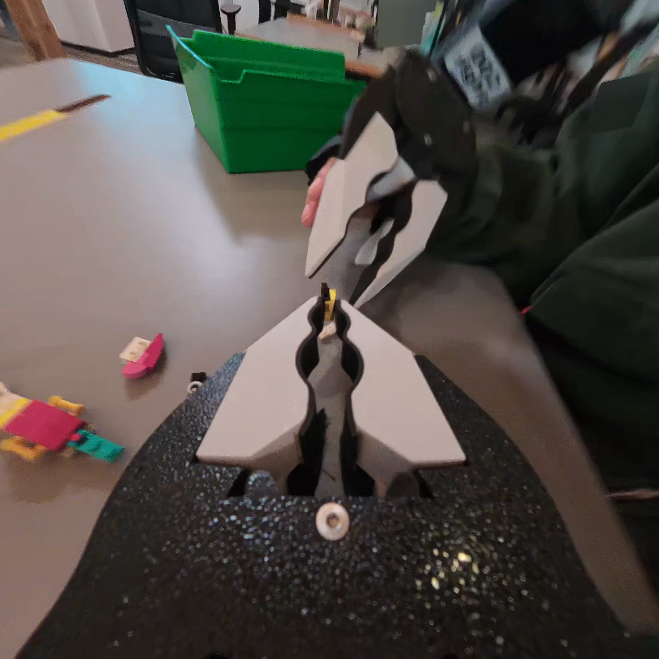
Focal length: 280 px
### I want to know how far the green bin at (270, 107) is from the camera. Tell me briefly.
I'd estimate 31.5 centimeters.

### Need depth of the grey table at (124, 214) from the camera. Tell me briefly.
Estimated at 26.9 centimeters.

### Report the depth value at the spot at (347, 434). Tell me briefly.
It's 16.9 centimeters away.

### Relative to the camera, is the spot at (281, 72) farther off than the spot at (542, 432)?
yes

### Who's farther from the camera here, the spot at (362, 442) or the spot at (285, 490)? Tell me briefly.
The spot at (285, 490) is further.

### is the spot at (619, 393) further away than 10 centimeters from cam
yes

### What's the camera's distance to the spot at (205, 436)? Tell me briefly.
That's 6.8 centimeters.

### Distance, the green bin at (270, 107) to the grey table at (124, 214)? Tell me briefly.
Around 19.9 centimeters.

